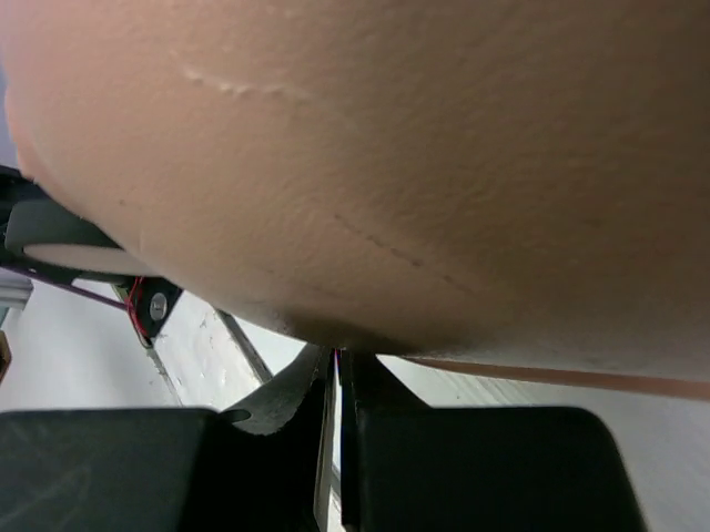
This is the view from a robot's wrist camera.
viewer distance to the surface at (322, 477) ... 2.8 inches
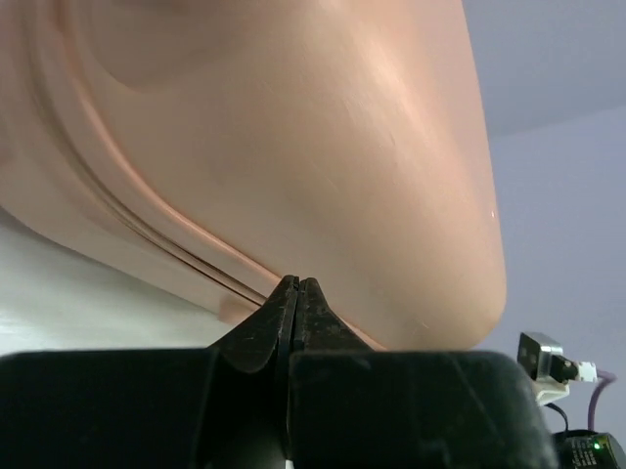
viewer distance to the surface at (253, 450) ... 2.4 inches
